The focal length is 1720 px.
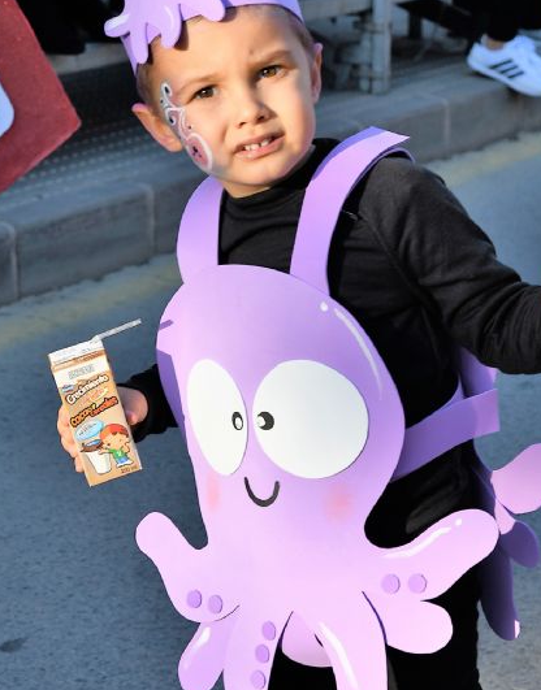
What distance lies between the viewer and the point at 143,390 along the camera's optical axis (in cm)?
229

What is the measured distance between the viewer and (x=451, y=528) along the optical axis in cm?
206

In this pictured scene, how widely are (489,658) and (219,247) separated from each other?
1323 millimetres

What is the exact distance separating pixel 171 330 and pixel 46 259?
117 inches

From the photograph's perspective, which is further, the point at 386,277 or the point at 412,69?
the point at 412,69

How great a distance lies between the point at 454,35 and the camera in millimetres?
7750

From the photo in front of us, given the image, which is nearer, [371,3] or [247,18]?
[247,18]

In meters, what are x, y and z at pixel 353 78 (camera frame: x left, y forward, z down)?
(-0.34, 7.08, -1.10)

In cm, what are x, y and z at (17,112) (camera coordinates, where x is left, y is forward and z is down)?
(69, 472, -64)

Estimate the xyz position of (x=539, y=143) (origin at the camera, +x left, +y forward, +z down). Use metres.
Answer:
(-1.10, 7.03, -0.82)

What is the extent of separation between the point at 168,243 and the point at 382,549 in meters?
3.51

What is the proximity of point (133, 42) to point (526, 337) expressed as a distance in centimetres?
63

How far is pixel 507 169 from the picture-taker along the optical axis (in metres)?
6.61

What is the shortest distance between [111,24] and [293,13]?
23 cm

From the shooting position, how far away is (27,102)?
473 centimetres

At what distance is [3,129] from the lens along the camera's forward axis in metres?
4.69

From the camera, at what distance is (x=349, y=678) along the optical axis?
2.08 m

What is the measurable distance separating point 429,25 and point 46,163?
130 inches

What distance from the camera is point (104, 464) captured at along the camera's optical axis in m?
2.11

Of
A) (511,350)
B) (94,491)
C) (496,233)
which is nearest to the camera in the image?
(511,350)

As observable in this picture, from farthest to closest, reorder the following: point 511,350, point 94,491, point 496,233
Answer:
point 496,233 > point 94,491 > point 511,350

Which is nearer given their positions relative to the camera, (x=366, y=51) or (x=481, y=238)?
(x=481, y=238)

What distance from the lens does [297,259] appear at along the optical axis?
6.83 ft
